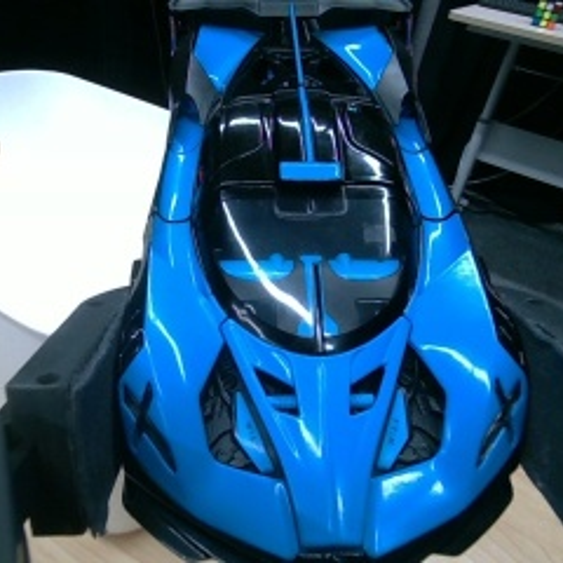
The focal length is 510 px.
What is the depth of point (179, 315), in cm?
7.6
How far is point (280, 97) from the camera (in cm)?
8.7
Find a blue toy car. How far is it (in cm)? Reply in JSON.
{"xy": [322, 381], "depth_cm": 7.2}
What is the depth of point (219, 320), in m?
0.076
